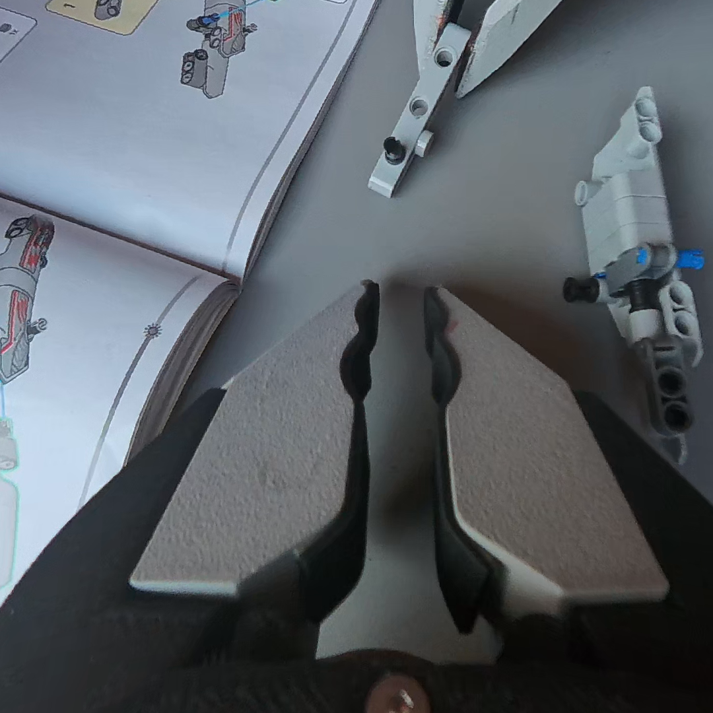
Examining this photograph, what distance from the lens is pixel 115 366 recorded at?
13.5cm

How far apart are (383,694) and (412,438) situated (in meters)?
0.097

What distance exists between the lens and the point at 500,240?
16.0 cm

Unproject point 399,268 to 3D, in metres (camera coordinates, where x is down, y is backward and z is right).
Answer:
(-0.028, -0.161, 0.015)

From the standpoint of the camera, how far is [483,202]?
16.3 cm

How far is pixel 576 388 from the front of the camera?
0.487 feet

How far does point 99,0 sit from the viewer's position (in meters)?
0.187

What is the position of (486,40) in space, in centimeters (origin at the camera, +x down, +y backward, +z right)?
(-9.5, -15.2, 4.0)

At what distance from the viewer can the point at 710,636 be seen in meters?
0.057

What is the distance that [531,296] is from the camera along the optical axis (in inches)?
6.11

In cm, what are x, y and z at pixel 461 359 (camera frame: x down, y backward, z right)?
(0.0, -10.2, 2.1)

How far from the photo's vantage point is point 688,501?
0.072m

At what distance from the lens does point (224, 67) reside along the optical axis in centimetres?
17.7
